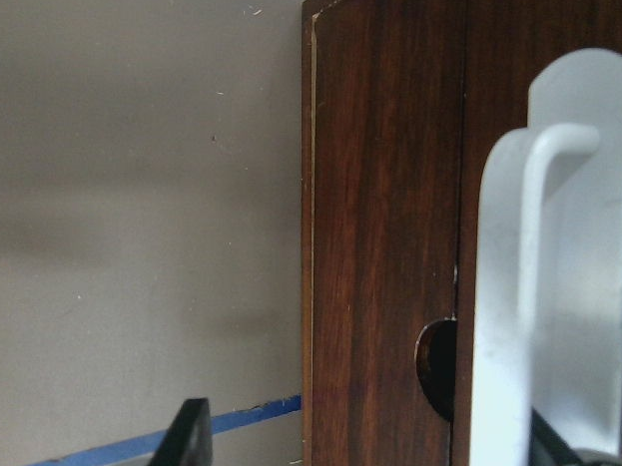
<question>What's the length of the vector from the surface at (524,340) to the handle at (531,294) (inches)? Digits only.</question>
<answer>0.4</answer>
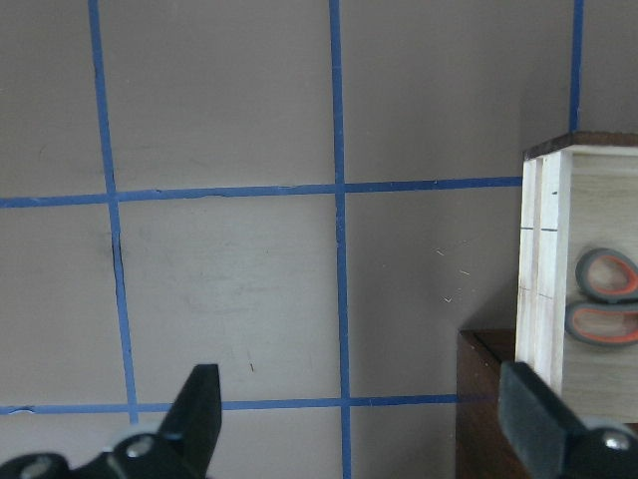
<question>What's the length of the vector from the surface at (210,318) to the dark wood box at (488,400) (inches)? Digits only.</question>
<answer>11.4</answer>
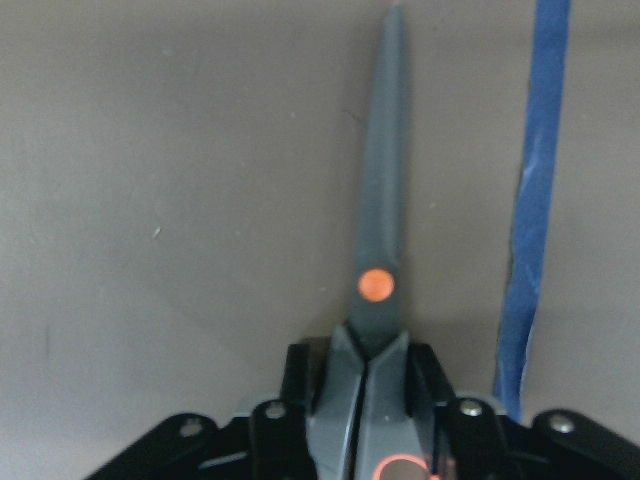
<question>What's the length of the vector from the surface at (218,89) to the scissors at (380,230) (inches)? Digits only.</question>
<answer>2.6</answer>
